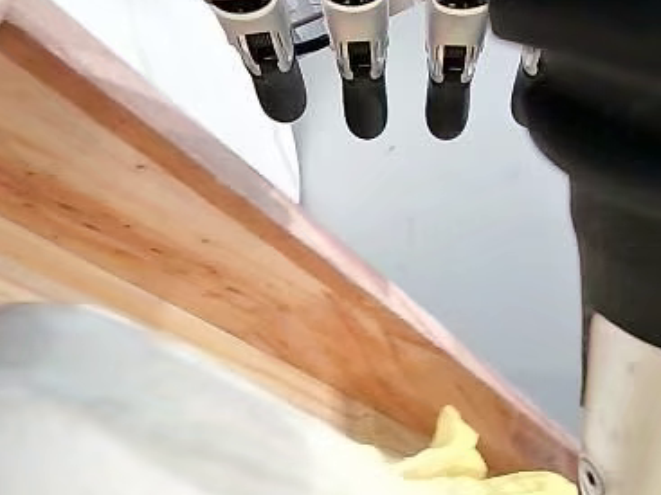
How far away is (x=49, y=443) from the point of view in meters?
0.124

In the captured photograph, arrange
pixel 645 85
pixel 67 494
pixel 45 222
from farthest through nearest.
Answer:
pixel 45 222 > pixel 67 494 > pixel 645 85

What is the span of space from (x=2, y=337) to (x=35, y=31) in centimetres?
6.9

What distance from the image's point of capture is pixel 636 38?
49mm

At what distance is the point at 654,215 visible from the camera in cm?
5.9

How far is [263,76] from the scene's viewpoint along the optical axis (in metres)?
0.165

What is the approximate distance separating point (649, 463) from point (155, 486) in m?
0.105

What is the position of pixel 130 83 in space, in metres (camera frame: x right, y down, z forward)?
(-0.050, -0.042, 0.153)

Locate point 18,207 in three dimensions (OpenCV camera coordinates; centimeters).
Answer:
(-8.8, -1.1, 17.5)

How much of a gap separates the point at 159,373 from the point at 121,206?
5.3cm

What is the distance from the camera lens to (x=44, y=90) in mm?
147

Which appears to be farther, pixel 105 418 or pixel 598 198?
pixel 105 418

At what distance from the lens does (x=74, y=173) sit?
0.539 ft

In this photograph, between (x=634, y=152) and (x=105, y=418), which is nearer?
(x=634, y=152)

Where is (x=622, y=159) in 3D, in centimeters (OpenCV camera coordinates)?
(3.3, -1.0, 5.8)

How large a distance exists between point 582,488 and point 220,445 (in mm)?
91

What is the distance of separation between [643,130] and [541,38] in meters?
0.015

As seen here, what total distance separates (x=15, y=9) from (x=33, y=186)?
50 mm

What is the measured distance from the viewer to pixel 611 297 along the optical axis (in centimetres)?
7.1

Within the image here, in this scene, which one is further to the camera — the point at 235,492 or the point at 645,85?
the point at 235,492

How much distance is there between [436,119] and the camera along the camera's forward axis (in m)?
0.191

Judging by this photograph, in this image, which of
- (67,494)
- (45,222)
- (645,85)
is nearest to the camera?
(645,85)

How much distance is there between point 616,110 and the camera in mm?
57
